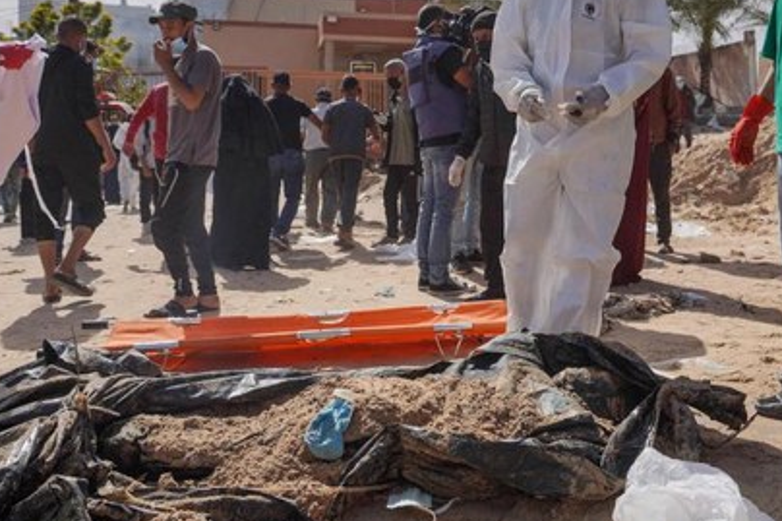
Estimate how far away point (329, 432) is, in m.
2.982
